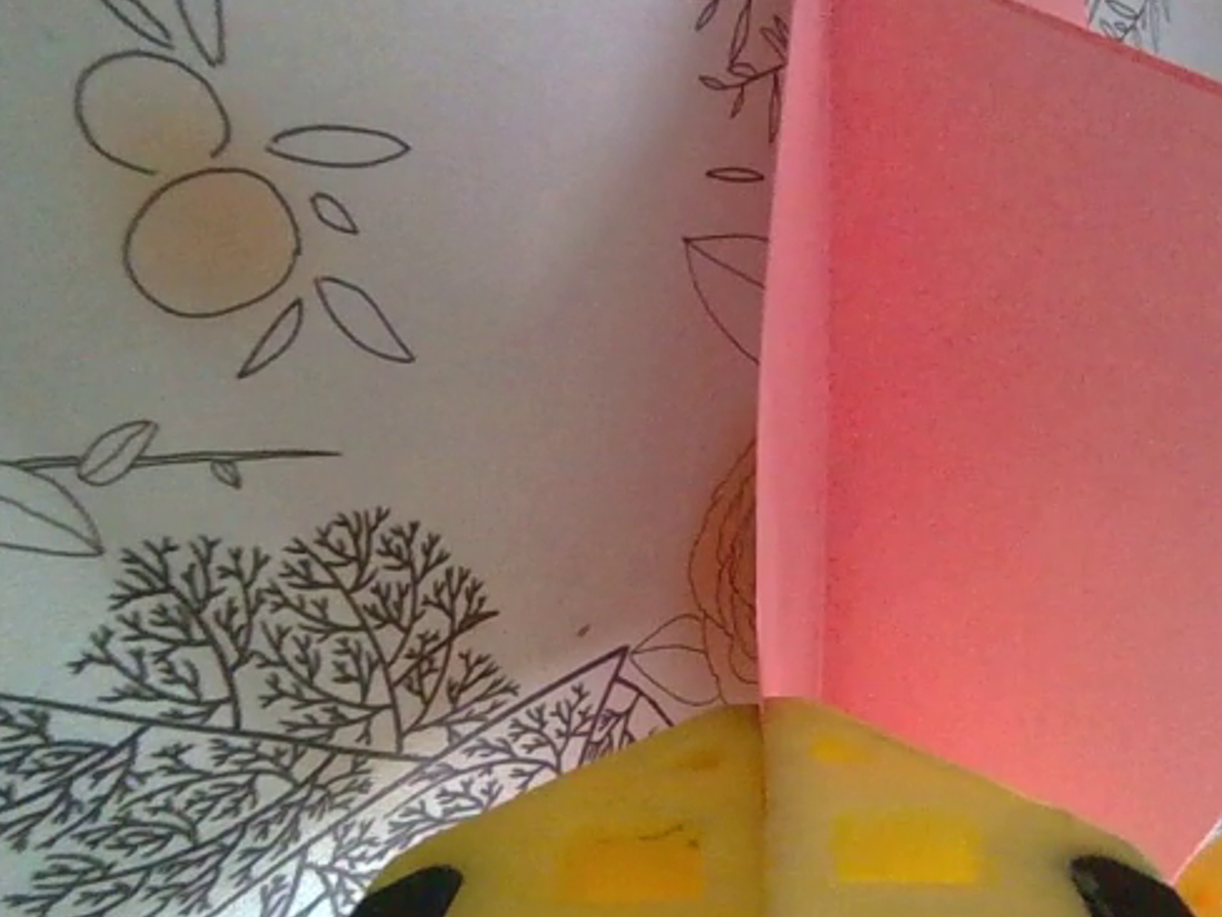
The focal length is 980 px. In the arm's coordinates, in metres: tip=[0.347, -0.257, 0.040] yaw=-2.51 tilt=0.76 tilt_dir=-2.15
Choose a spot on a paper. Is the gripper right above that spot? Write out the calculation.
Paper: pixel (1158, 382)
Spot straight below the gripper: (630, 669)
Error right in the picture ≈ 0.050 m
Error up in the picture ≈ 0.031 m
Picture right, in the arm's axes = (cos(yaw), sin(yaw)) = (cos(-2.51), sin(-2.51)) = (-0.807, -0.590)
Picture up, in the arm's axes = (-sin(yaw), cos(yaw)) = (0.590, -0.807)
Move = error right · picture right + error up · picture up = 0.050 · (-0.807, -0.590) + 0.031 · (0.590, -0.807) = (-0.022, -0.055) m
Target = tip + move = (0.347, -0.257) + (-0.022, -0.055) = (0.325, -0.312) m
Distance to move = √((-0.022)² + (-0.055)²) = 0.059 m
Lined up (within 0.02 m)? 0.059 ≥ 0.02, so no
